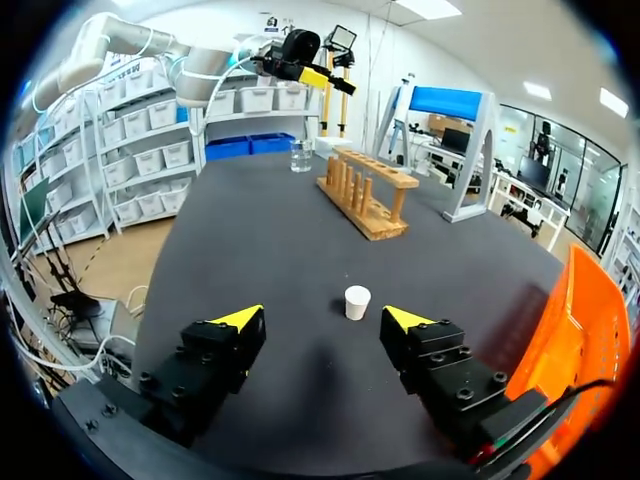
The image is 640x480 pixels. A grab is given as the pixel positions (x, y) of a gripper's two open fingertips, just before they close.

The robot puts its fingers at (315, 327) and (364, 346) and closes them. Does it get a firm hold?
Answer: No

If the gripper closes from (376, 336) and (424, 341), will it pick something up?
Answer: No

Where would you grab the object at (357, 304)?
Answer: [[331, 305], [378, 314]]

